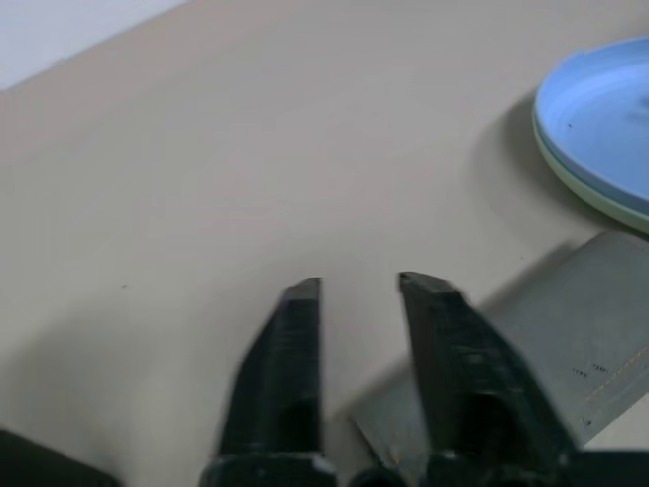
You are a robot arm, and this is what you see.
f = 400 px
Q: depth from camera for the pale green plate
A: 0.208 meters
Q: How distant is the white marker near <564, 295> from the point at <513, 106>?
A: I don't see a white marker.
